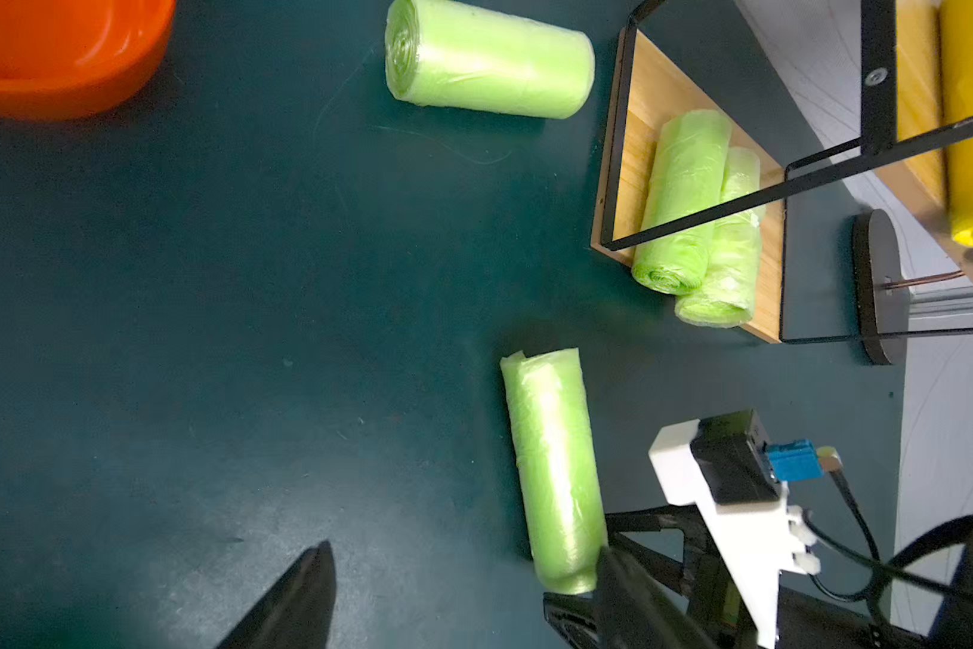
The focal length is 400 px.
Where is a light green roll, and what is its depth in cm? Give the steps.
Pixel: (552, 461)
Opposite edges: (519, 478), (596, 465)
Apparent size = sqrt((596 - 519)**2 + (478 - 465)**2) = 78 px
True size ~ 4.7 cm
Depth = focal length * true size / apparent size = 400 * 4.7 / 78 = 24.1 cm
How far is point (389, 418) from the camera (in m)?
0.235
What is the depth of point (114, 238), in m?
0.180
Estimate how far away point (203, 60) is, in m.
0.202
